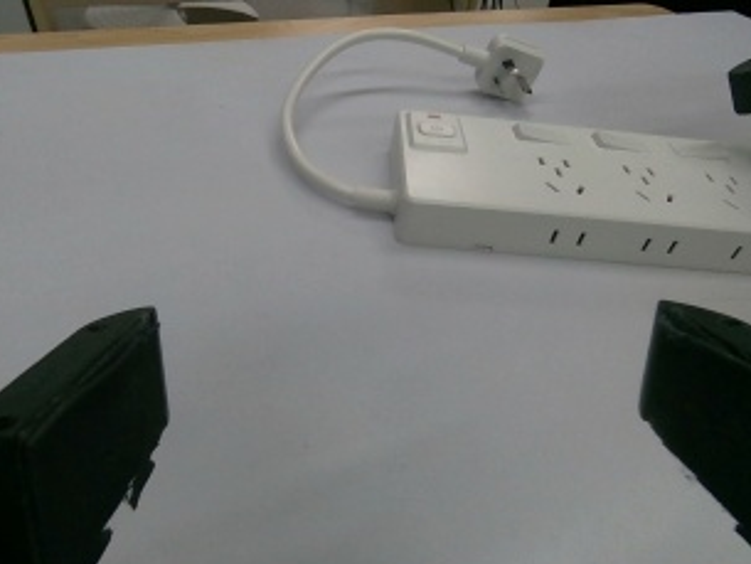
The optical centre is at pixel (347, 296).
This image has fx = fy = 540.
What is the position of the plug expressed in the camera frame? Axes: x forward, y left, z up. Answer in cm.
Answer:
(34.6, -10.6, 15.0)
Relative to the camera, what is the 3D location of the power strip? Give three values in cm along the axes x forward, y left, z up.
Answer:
(24.5, -8.0, 4.9)
